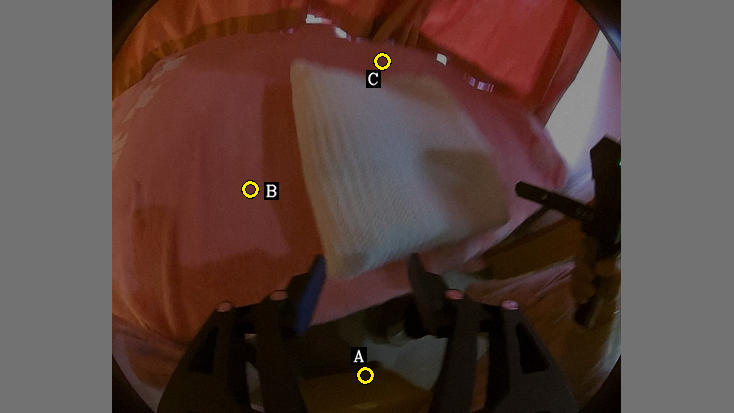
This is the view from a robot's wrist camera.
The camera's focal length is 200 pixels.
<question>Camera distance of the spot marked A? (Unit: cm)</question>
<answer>It's 34 cm away.</answer>
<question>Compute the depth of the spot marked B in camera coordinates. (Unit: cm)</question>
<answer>19 cm from the camera.</answer>
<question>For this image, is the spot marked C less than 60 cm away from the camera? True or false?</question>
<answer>True.</answer>
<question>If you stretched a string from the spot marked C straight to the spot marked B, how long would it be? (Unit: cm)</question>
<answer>They're about 44 cm apart.</answer>
